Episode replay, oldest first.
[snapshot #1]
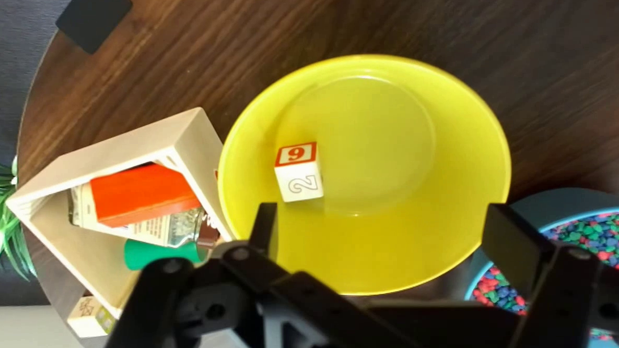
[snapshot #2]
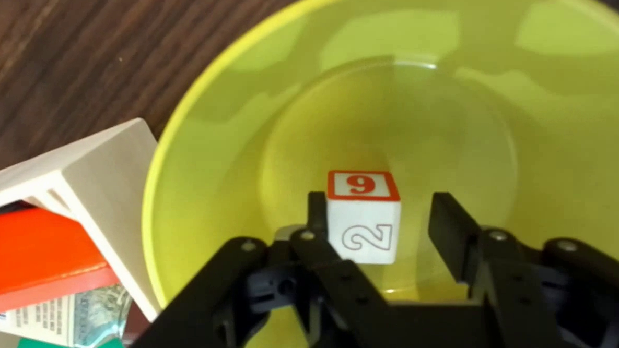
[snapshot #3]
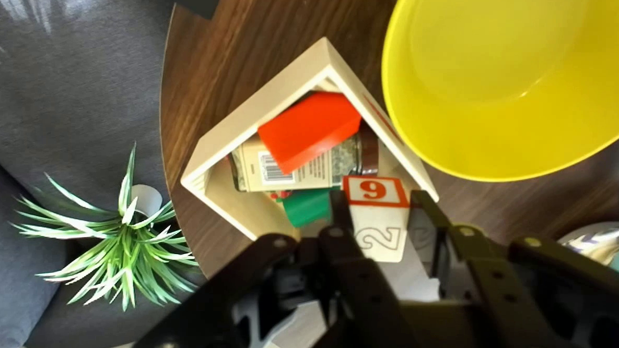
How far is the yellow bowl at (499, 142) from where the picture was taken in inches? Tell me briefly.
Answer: Looks like 11.1 inches.
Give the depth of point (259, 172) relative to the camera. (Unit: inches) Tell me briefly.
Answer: It's about 10.8 inches away.
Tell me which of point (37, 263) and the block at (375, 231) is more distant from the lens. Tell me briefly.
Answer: Point (37, 263) is the farther one.
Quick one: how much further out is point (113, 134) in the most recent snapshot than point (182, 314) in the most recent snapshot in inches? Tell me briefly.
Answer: Estimated 36.7 inches.
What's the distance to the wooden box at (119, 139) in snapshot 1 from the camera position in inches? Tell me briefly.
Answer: Depth: 11.2 inches.
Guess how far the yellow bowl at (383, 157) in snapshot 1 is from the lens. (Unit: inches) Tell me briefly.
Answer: It's about 11.4 inches away.
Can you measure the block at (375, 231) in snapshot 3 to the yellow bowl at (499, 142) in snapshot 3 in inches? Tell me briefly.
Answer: About 6.7 inches, straight-line.
